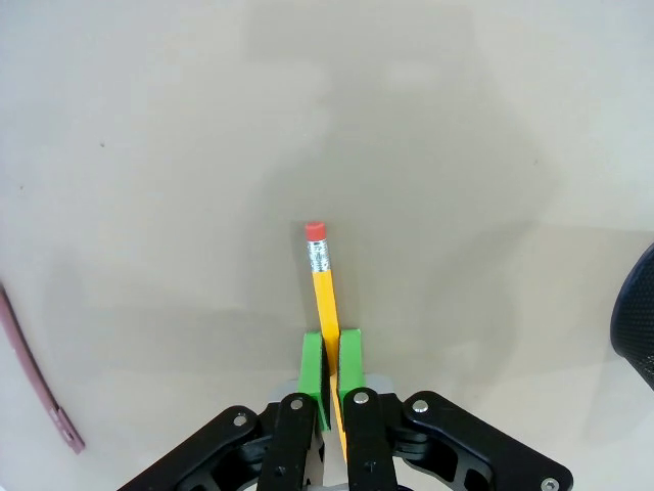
Estimate the true distance between the pencil @ (324, 292) and the spot at pixel (229, 163). Answer in meters.

0.060

Pick the farther one: the spot at pixel (260, 216) or the spot at pixel (549, 380).

spot at pixel (549, 380)

Is it the pencil @ (324, 292) or the spot at pixel (363, 380) that's closer to the camera?

spot at pixel (363, 380)

Is distance camera to the spot at pixel (649, 299) smaller than 0.087 m? (Y/N)

N

So is the spot at pixel (22, 274) further from the camera than 0.3 m, would you say? (Y/N)

N

In this picture, how far from the camera is the spot at pixel (458, 130)? Answer in meters.

0.122

How far away from the viewer does the spot at pixel (229, 163) sit? Answer in meters.

0.128

In the actual world, the spot at pixel (649, 299) is how far from the spot at pixel (22, 274)? Answer in meters.

0.317

